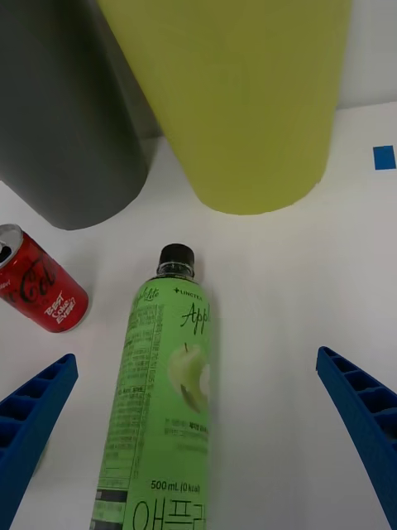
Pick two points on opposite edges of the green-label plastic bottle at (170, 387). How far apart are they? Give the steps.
Actual span ≈ 6.0 cm
Endpoints: (116, 386), (208, 389)
Apparent span = sqrt((208 - 116)^2 + (389 - 386)^2) = 92 px
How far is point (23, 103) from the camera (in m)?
0.28
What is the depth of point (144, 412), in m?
0.18
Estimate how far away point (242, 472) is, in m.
0.21
